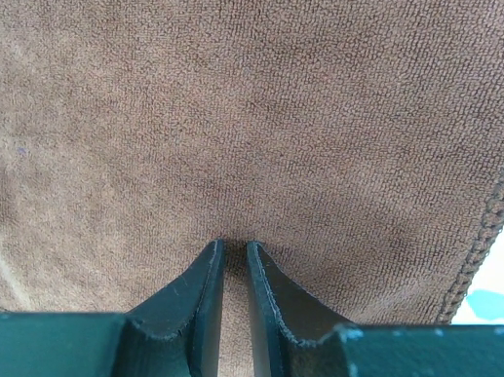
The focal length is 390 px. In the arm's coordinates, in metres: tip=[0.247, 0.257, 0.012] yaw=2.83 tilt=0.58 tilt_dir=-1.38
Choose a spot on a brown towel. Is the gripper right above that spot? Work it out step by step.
Brown towel: pixel (120, 116)
Going straight down, the gripper lands at: (235, 249)
Gap right in the picture ~ -0.044 m
Gap up in the picture ~ 0.050 m
Picture right, in the arm's axes = (cos(yaw), sin(yaw)) = (cos(2.83), sin(2.83)) = (-0.952, 0.307)
Picture up, in the arm's axes = (-sin(yaw), cos(yaw)) = (-0.307, -0.952)
Move = gap right * picture right + gap up * picture up = -0.044 * (-0.952, 0.307) + 0.050 * (-0.307, -0.952) = (0.027, -0.061) m
New position = tip + move = (0.247, 0.257) + (0.027, -0.061) = (0.274, 0.196) m
Distance to move = sqrt(0.027**2 + (-0.061)**2) = 0.067 m
Lined up (within 0.02 m)? 0.067 >= 0.02, so no
